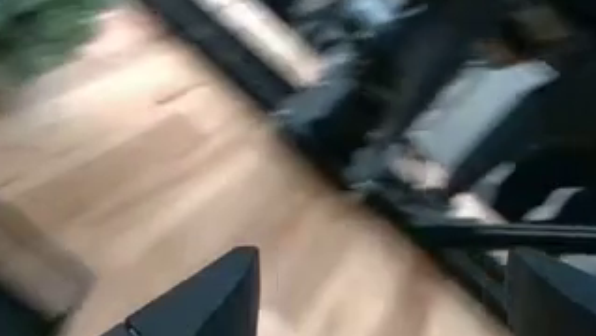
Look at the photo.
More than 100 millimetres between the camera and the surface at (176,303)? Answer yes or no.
No.
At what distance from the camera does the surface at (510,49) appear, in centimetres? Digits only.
25
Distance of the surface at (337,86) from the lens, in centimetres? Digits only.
62
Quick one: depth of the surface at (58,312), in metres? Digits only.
0.36
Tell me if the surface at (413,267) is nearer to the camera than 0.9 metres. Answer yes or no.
Yes.
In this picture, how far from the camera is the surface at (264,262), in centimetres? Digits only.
48
